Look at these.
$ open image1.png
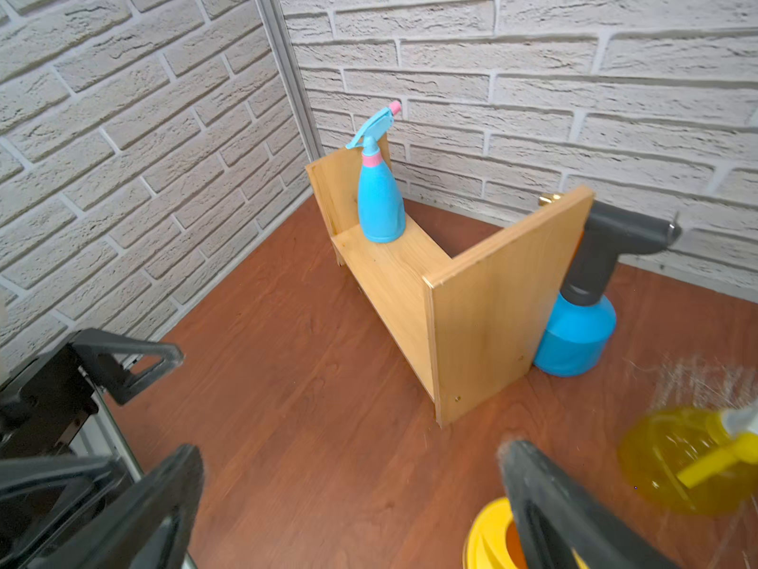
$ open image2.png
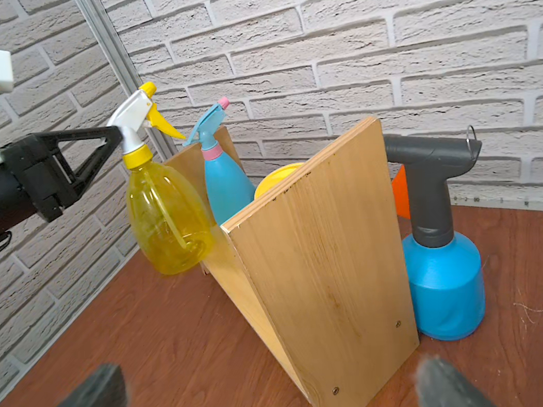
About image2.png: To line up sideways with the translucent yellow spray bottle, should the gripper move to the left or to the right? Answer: left
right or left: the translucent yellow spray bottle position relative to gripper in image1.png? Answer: right
